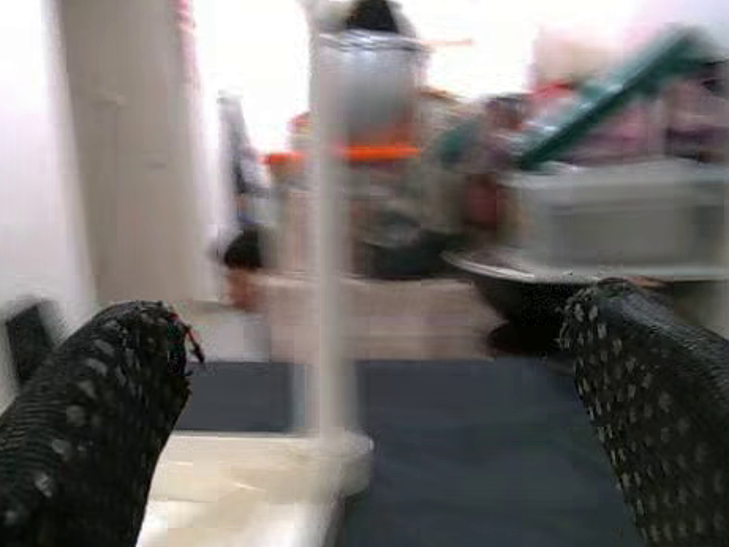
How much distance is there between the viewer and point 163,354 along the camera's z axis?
0.284ft

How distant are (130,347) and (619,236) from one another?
0.881 meters

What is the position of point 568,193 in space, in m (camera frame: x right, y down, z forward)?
(0.269, -0.105, 0.873)

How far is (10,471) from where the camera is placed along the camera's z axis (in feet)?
0.191

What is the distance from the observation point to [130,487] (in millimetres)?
71

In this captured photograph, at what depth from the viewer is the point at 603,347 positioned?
87 millimetres

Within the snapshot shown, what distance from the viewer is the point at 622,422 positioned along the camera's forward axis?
0.082m

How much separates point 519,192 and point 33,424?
971 mm

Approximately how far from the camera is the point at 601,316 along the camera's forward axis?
8.8 centimetres

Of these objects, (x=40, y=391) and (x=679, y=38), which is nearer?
(x=40, y=391)

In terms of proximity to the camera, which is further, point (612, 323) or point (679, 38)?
point (679, 38)

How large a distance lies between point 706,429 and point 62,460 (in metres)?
0.066

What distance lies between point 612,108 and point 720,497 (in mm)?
880

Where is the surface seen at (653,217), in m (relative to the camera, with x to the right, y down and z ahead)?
(0.377, -0.073, 0.868)

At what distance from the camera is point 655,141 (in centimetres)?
95.6

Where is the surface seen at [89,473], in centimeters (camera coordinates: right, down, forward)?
(-2.8, 2.1, 6.3)

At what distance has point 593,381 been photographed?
0.294ft

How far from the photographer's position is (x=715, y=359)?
0.072 metres

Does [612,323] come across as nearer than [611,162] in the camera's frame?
Yes

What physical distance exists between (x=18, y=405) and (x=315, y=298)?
0.432m
